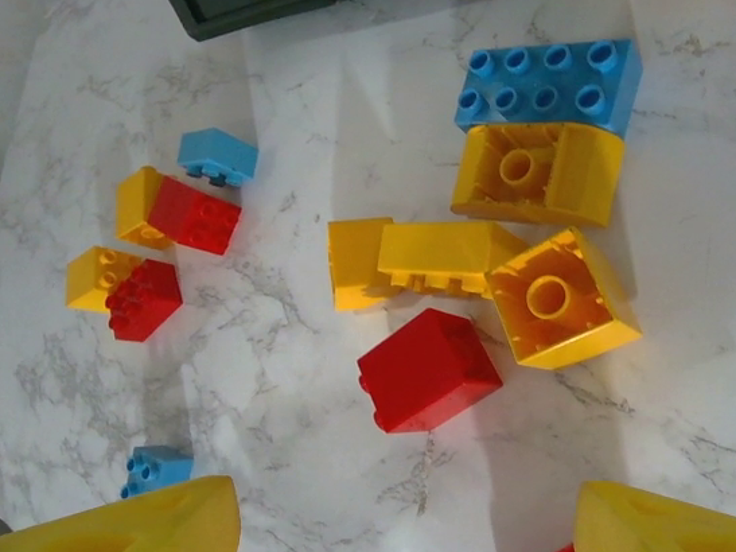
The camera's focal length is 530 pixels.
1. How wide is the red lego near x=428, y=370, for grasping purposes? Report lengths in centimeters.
4.7
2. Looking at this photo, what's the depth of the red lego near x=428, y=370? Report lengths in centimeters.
18.8
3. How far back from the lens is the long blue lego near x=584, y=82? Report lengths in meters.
0.184
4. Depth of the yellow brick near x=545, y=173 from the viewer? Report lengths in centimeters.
19.0
